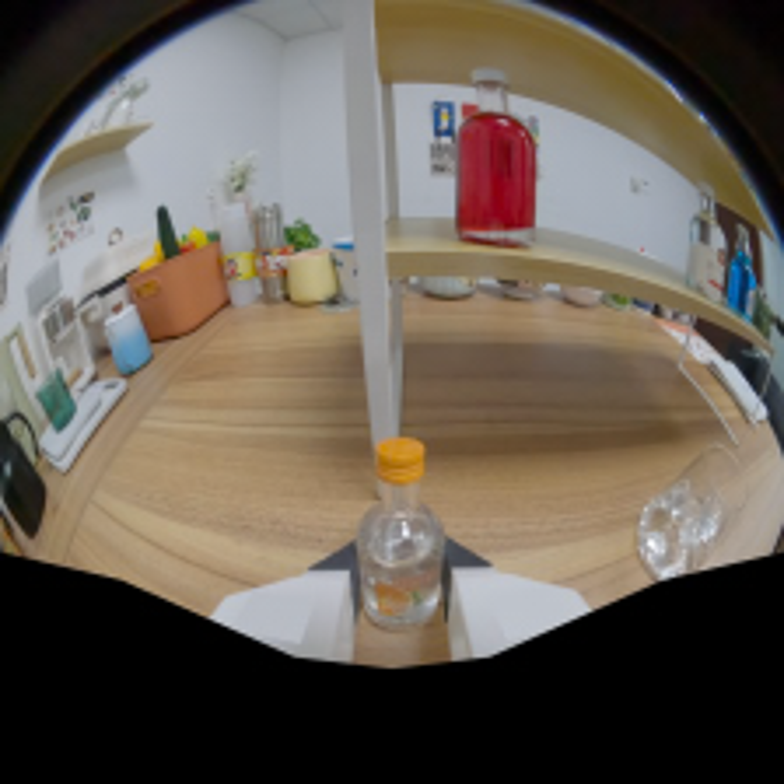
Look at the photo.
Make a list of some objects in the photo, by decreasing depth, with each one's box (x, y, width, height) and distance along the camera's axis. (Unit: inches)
1. green plant: [284, 217, 38, 35], 43.8 in
2. white flower: [228, 150, 31, 42], 34.1 in
3. yellow ceramic pot: [287, 248, 53, 56], 19.3 in
4. terracotta orange basket: [126, 242, 102, 98], 16.7 in
5. dark green cucumber: [158, 206, 20, 53], 13.6 in
6. wooden shelf: [385, 217, 389, 133], 4.4 in
7. red liquid bottle: [455, 70, 81, 175], 4.0 in

